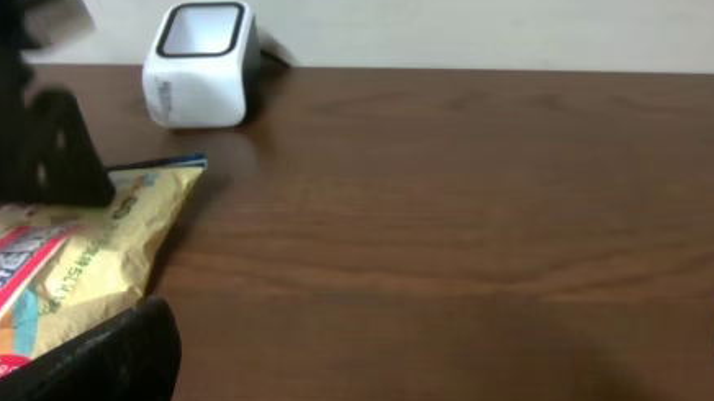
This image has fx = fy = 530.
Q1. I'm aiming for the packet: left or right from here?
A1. Left.

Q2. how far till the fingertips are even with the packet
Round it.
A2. Around 0.16 m.

